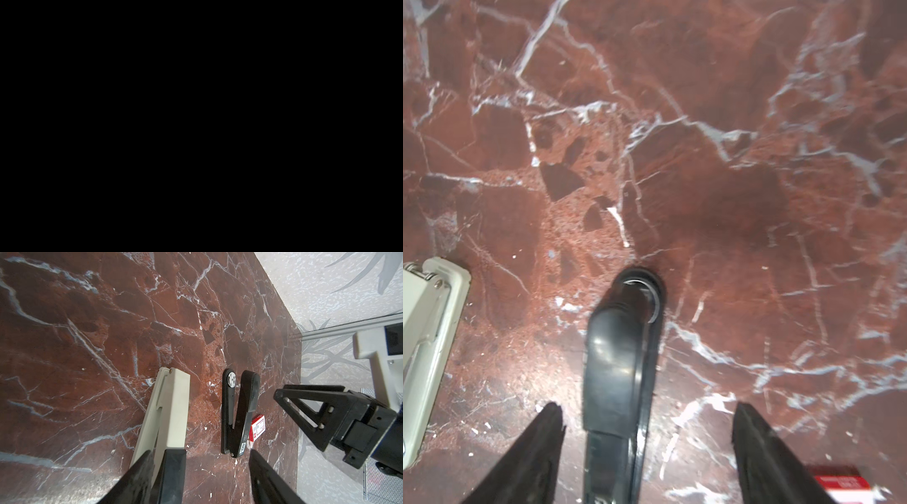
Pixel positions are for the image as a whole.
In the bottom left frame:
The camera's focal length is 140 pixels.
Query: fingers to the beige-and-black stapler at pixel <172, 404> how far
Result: About 7 cm
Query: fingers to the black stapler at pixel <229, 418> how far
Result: About 19 cm
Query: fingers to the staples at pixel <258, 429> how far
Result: About 31 cm
